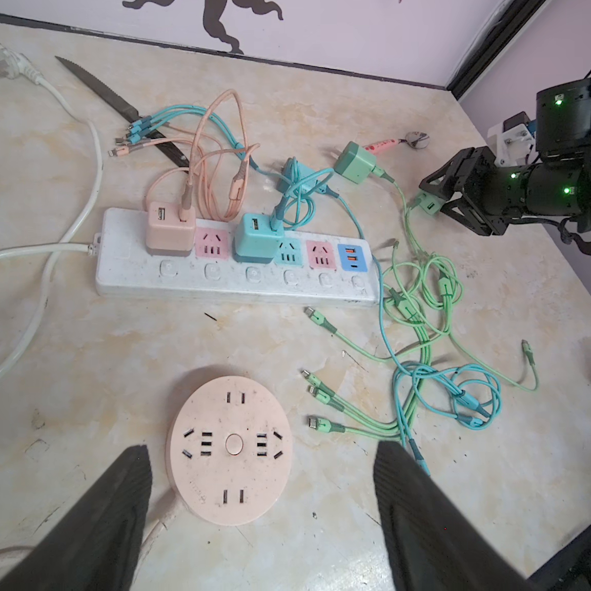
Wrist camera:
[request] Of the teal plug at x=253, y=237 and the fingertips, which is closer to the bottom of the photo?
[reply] the fingertips
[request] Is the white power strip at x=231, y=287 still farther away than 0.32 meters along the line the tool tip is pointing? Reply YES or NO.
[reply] NO
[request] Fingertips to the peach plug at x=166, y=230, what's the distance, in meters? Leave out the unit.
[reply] 0.226
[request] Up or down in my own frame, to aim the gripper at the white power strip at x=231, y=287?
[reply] down
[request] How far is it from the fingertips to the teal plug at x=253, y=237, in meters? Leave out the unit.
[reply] 0.235
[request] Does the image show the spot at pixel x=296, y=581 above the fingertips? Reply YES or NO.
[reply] NO
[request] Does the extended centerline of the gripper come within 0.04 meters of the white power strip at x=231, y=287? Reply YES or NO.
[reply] NO
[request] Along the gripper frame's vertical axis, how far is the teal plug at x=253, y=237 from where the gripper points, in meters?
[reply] 0.029 down
